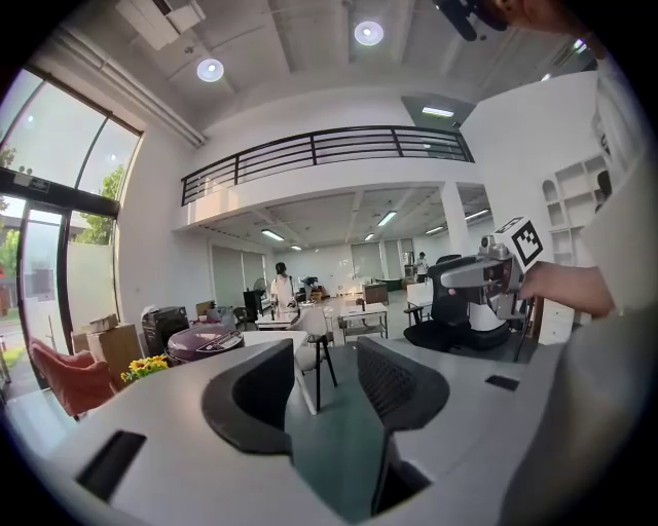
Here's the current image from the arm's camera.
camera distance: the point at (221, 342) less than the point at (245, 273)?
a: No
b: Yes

b

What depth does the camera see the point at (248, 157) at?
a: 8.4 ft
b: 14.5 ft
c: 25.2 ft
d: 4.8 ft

a

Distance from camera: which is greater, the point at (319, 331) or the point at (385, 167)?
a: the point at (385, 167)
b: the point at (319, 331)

a

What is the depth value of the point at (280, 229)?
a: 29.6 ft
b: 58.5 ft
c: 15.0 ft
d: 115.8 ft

c

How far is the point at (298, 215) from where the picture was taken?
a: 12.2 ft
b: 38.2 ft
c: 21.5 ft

a

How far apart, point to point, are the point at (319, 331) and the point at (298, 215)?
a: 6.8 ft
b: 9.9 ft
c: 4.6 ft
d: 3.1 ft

b

